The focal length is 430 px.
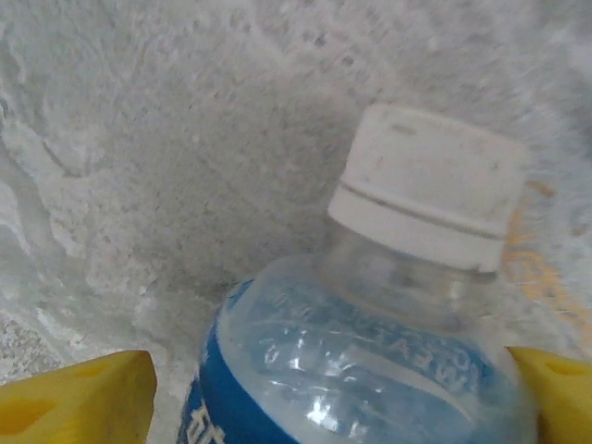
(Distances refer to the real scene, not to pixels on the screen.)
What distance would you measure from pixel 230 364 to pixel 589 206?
3.80 inches

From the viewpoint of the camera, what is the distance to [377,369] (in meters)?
0.07

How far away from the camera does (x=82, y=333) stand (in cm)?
12.2

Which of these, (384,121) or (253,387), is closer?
(253,387)

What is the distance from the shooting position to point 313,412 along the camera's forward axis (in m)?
0.06

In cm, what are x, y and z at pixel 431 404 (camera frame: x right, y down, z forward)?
(2.1, 2.8, 6.5)

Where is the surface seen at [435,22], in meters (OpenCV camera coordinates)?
(0.034, -0.048, 0.100)

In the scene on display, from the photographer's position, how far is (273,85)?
0.11 m

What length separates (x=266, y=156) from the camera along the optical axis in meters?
0.11

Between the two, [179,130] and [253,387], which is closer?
[253,387]

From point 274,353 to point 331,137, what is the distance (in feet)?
0.19

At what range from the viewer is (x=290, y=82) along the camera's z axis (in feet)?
0.35

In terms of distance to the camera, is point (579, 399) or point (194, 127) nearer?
point (579, 399)

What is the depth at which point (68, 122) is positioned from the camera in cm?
11.2

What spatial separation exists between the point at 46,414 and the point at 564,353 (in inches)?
4.71

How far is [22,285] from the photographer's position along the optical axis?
0.12 metres

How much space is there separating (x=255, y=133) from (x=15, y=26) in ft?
0.22
